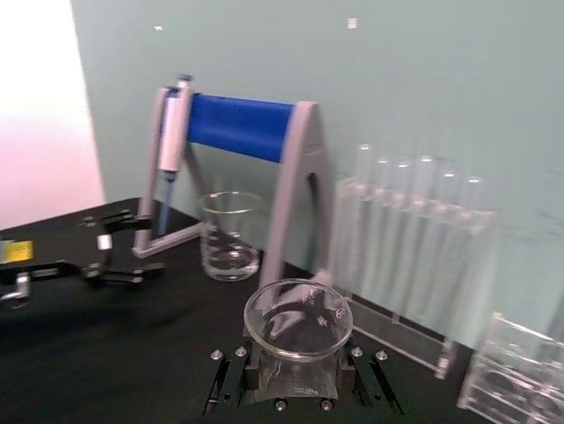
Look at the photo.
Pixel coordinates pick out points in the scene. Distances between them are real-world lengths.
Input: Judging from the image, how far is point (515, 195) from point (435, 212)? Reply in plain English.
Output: About 0.082 m, straight-line.
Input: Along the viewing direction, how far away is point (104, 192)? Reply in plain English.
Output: Looks like 1.075 m.
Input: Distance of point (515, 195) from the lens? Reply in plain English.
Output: Maybe 0.353 m.
